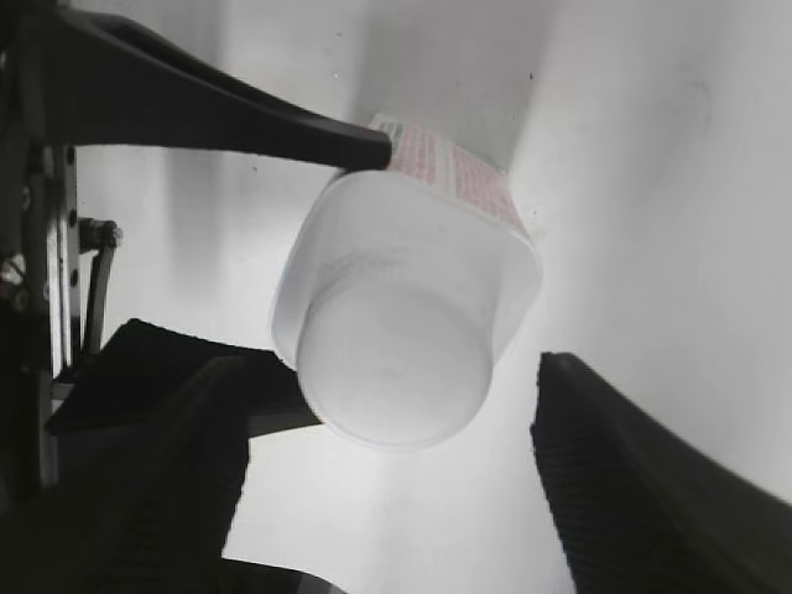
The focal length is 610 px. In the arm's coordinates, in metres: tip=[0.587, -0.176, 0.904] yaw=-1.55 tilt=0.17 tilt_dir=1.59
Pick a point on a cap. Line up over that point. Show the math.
Cap: at (396, 353)
Going straight down, the gripper lands at: (392, 401)
Offset right in the picture ≈ 0.001 m
Offset up in the picture ≈ 0.011 m
Picture right, in the arm's axes = (cos(yaw), sin(yaw)) = (cos(-1.55), sin(-1.55)) = (0.021, -1.000)
Picture up, in the arm's axes = (-sin(yaw), cos(yaw)) = (1.000, 0.021)
Move = offset right * picture right + offset up * picture up = 0.001 * (0.021, -1.000) + 0.011 * (1.000, 0.021) = (0.011, -0.001) m
New position = tip + move = (0.587, -0.176) + (0.011, -0.001) = (0.598, -0.177) m
Length of the move = sqrt(0.011^2 + (-0.001)^2) = 0.011 m
Lined up to begin with (within 0.02 m)? 0.011 < 0.02, so yes
